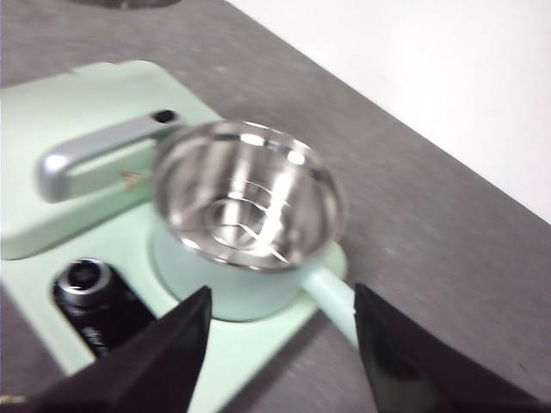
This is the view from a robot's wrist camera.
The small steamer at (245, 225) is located 0.230m from the end effector's fingertips.
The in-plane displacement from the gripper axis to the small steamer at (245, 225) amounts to 0.034m to the left and 0.072m down.
